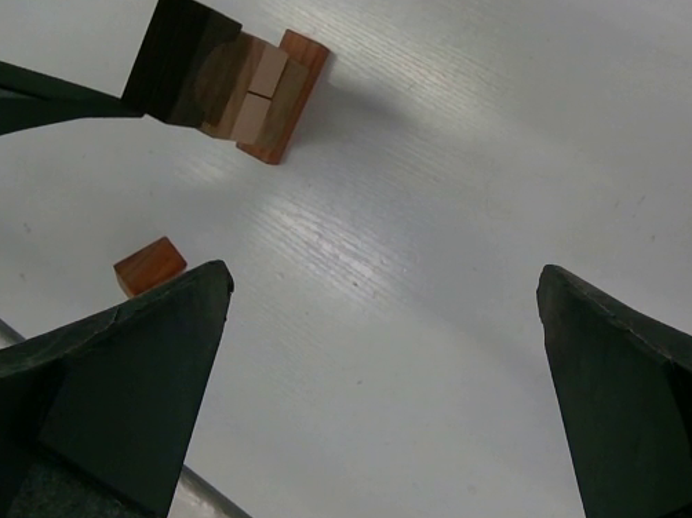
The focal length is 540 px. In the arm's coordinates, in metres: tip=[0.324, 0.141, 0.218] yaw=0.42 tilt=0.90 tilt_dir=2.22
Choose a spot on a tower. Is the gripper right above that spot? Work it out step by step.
Tower: at (277, 94)
Going straight down, the gripper lands at: (483, 236)
Offset right in the picture: about -0.123 m
Offset up in the picture: about 0.089 m
Picture right, in the arm's axes = (cos(yaw), sin(yaw)) = (cos(0.42), sin(0.42)) = (0.913, 0.408)
Picture up, in the arm's axes = (-sin(yaw), cos(yaw)) = (-0.408, 0.913)
Move = offset right * picture right + offset up * picture up = -0.123 * (0.913, 0.408) + 0.089 * (-0.408, 0.913) = (-0.149, 0.031) m
New position = tip + move = (0.324, 0.141) + (-0.149, 0.031) = (0.175, 0.172) m
Length of the move = sqrt((-0.149)^2 + 0.031^2) = 0.152 m
Lined up (within 0.02 m)? 0.152 >= 0.02, so no
